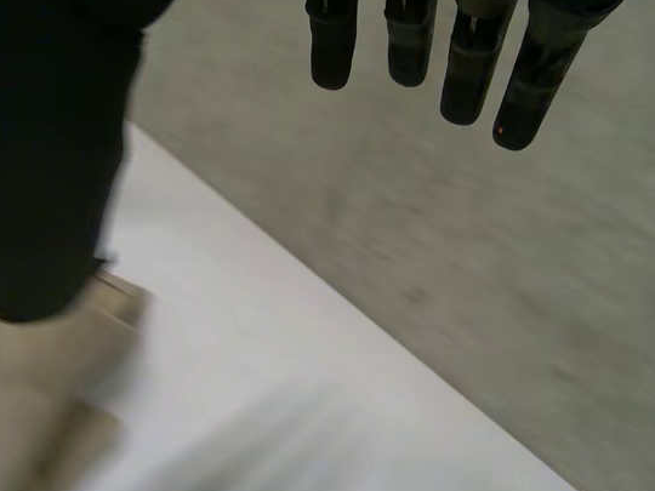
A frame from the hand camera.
Seen from the camera, pixel (x=428, y=207) lies at a depth of 66 cm.
Seen from the camera, pixel (x=560, y=361) lies at a depth of 61 cm.
Seen from the camera, pixel (x=349, y=313) lies at a depth of 68 cm.
